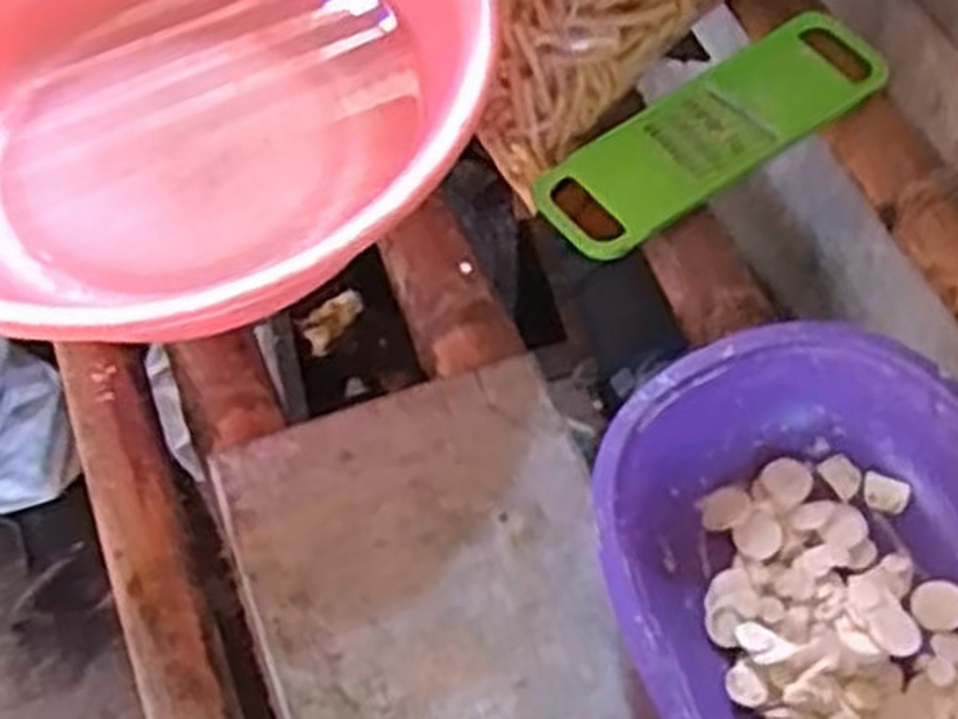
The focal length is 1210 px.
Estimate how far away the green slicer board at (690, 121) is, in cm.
80.7
